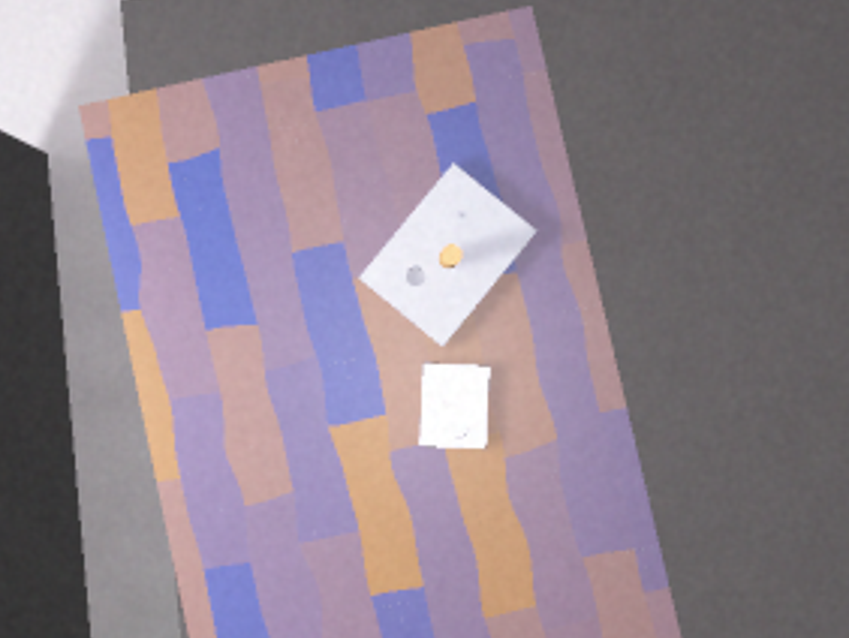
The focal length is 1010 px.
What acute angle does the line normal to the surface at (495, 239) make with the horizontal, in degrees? 90°.
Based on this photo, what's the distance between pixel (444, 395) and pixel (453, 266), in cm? 10.6 cm.
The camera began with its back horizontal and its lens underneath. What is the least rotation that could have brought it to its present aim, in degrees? 2°.
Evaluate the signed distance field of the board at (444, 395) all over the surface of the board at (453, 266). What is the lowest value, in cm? 1.4 cm.
